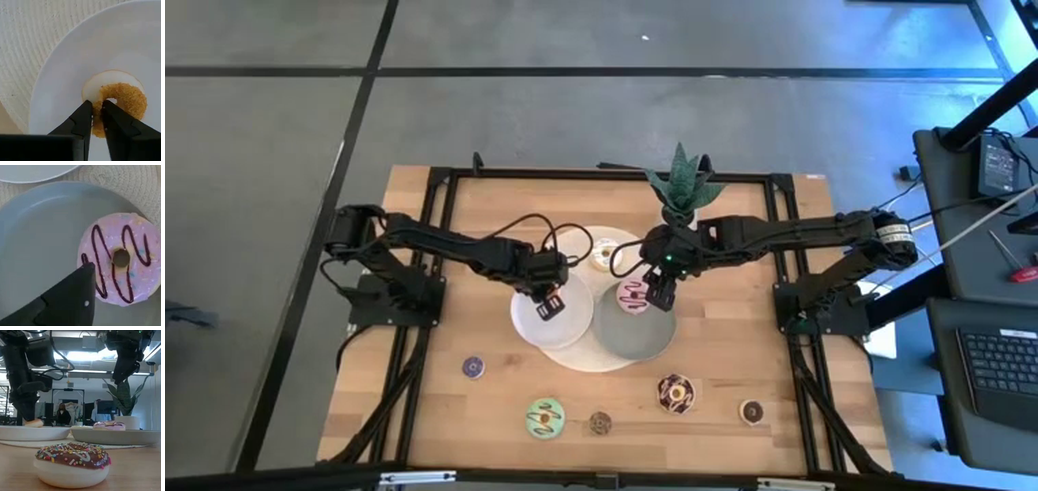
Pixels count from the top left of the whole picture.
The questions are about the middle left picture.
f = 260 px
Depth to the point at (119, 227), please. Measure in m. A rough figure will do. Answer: 0.18 metres
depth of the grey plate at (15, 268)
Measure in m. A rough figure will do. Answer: 0.27 metres
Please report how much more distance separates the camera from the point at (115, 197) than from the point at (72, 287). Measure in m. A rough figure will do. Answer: 0.17 metres
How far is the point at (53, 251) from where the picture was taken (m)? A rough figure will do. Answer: 0.27 metres
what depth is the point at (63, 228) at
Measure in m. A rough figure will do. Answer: 0.27 metres
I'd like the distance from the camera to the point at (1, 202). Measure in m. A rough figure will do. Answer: 0.29 metres
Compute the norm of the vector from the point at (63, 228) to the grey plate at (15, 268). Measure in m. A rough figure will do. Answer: 0.06 metres
